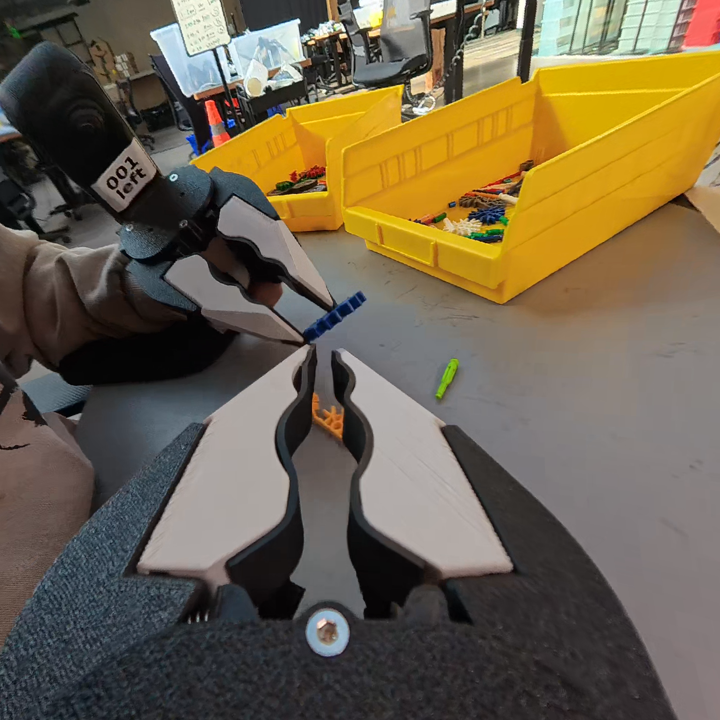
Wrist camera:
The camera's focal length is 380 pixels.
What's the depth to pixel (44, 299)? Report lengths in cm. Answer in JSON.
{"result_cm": 33.0}

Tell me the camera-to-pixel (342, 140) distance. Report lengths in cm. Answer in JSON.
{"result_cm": 47.3}

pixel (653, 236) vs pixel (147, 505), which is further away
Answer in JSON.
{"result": "pixel (653, 236)"}

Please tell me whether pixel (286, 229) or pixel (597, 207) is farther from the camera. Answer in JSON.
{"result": "pixel (597, 207)"}

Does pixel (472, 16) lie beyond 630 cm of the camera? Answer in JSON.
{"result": false}

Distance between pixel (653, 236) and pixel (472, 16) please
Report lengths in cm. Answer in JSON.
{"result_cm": 429.9}

